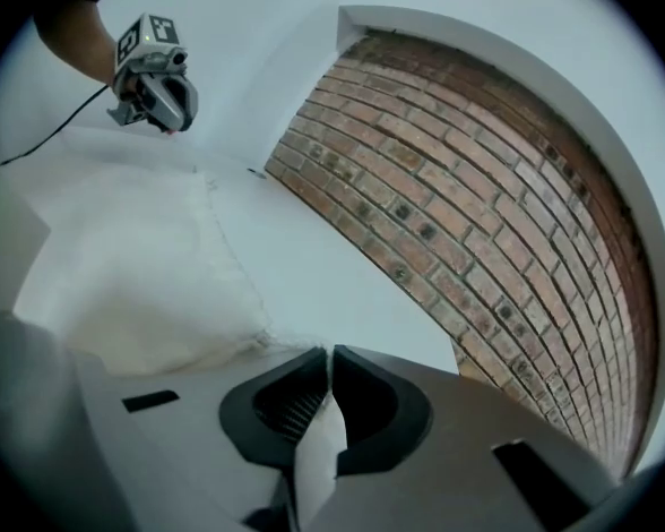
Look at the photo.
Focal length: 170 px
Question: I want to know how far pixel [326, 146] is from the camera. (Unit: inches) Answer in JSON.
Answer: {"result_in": 17.9}

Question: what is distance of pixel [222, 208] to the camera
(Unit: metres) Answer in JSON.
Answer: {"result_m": 0.220}

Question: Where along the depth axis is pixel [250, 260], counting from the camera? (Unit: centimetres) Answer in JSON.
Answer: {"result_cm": 18.0}

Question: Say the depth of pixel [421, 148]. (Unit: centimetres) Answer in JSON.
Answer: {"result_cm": 35.0}

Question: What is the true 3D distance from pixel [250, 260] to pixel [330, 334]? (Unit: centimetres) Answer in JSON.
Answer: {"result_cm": 11.8}

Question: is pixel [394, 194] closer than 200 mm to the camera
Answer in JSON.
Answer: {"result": false}

